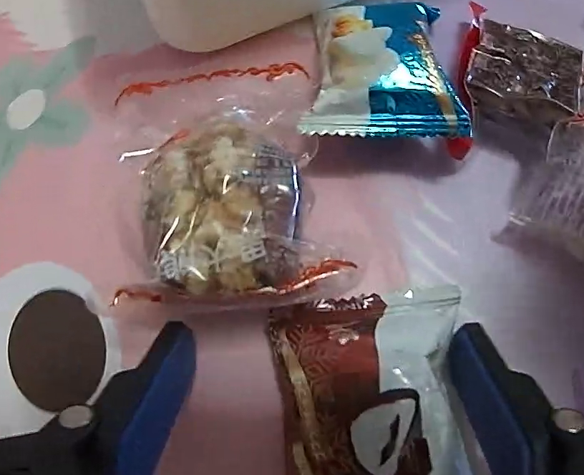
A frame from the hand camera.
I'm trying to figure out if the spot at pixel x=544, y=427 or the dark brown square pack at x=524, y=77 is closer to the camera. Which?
the spot at pixel x=544, y=427
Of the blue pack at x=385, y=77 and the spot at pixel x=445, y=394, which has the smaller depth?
the spot at pixel x=445, y=394
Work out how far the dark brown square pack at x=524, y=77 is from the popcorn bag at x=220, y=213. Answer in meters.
around 0.106 m
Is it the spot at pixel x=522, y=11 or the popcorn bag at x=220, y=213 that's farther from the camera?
the spot at pixel x=522, y=11
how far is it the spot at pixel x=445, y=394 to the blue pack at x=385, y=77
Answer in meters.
around 0.089 m
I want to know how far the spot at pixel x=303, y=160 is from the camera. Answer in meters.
around 0.143 m
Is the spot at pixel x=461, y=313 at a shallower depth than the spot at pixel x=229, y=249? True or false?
false
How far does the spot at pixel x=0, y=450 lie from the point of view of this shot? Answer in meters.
around 0.068 m
